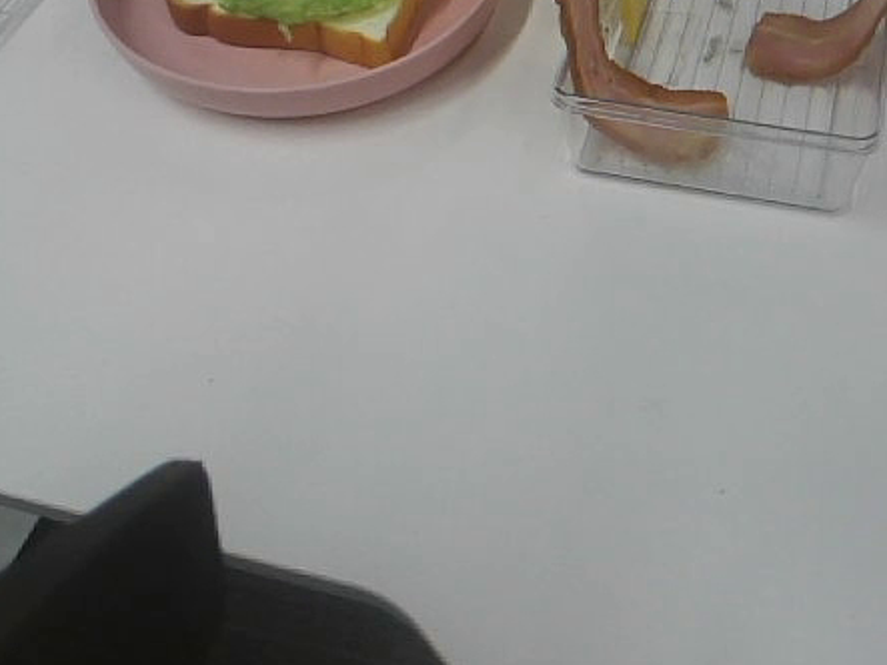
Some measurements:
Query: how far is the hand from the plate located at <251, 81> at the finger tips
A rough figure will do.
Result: The plate located at <251, 81> lies roughly 16 in from the fingertips.
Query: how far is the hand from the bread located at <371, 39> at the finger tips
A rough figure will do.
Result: The bread located at <371, 39> lies roughly 15 in from the fingertips.
